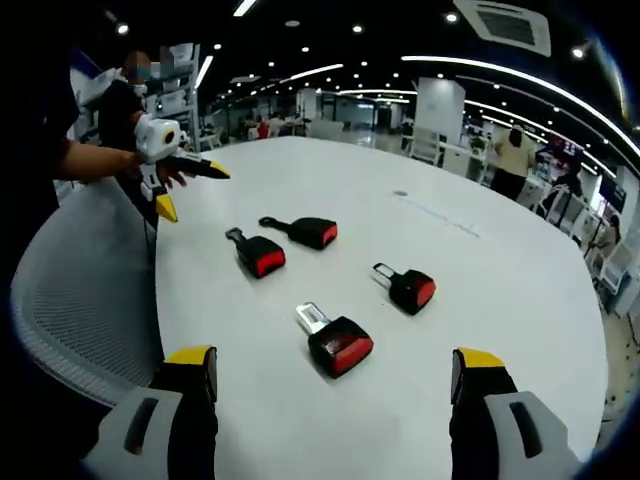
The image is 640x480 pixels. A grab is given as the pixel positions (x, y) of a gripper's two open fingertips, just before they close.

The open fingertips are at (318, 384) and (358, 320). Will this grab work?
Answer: Yes

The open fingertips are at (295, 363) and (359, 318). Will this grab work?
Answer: Yes

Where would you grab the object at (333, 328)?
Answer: [[313, 321], [369, 379]]

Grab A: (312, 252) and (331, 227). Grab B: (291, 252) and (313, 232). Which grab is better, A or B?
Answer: A

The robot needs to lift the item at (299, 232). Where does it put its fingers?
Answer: [[282, 234], [328, 248]]

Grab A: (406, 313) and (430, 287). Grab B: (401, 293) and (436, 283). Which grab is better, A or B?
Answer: A

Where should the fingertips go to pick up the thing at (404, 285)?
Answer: [[404, 318], [437, 287]]

